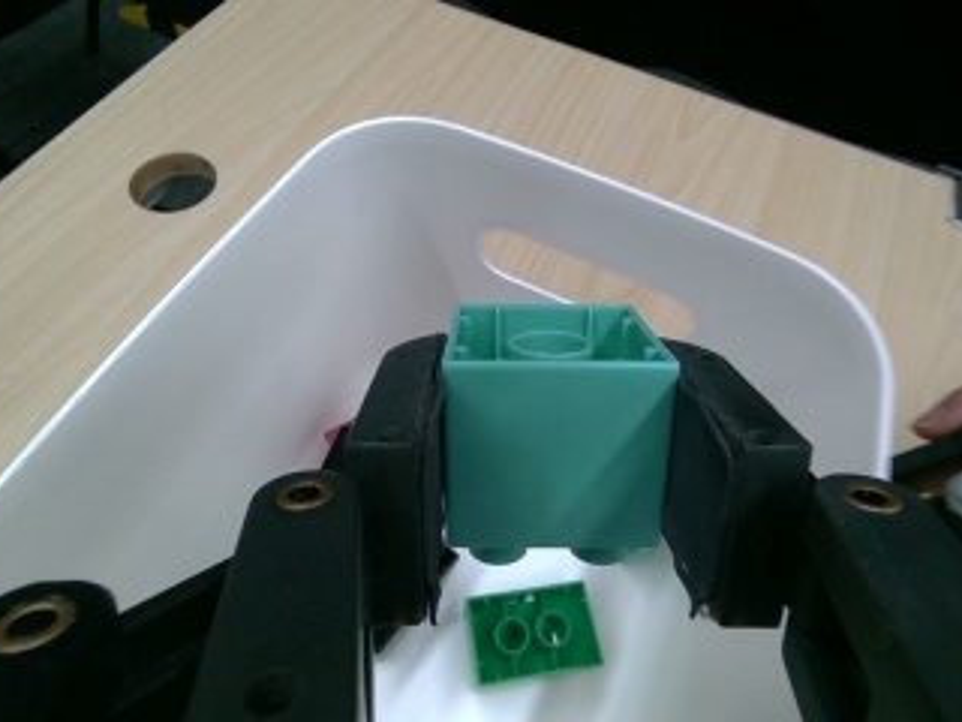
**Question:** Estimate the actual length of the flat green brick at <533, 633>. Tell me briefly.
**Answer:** 0.045 m end to end.

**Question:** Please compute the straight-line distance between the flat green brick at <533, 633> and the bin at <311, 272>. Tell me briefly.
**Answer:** Straight line: 0.157 m.

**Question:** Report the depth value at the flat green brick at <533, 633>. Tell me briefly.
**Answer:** 0.248 m.

